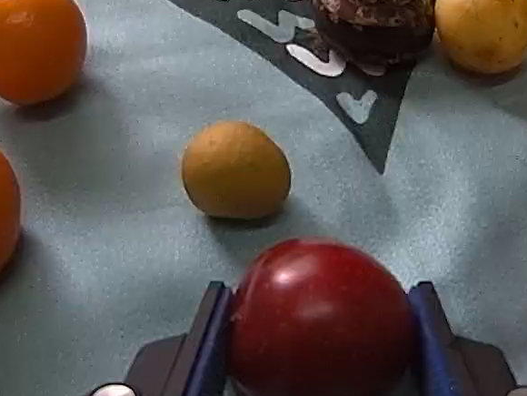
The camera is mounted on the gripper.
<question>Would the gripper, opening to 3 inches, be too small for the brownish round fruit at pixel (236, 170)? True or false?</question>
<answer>False</answer>
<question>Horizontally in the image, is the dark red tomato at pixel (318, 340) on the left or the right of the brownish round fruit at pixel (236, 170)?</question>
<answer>Right</answer>
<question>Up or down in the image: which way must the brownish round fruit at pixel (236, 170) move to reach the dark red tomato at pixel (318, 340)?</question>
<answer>Down</answer>
